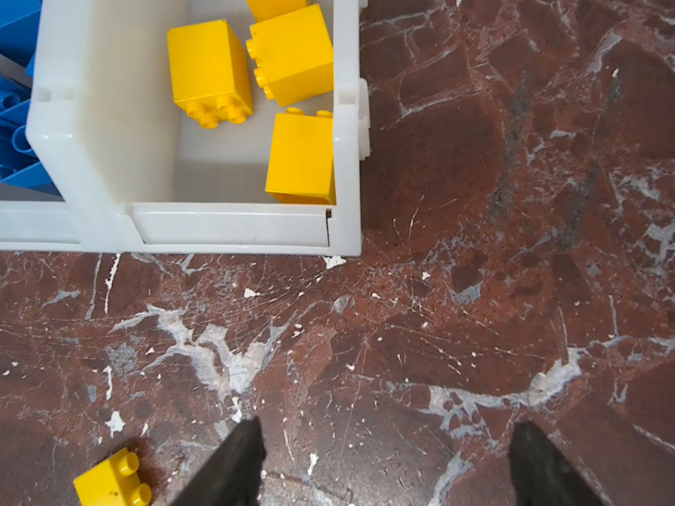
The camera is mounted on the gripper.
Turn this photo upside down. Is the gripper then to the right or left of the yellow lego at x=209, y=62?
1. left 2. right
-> 1.
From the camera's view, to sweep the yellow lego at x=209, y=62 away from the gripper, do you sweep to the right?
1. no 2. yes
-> 1.
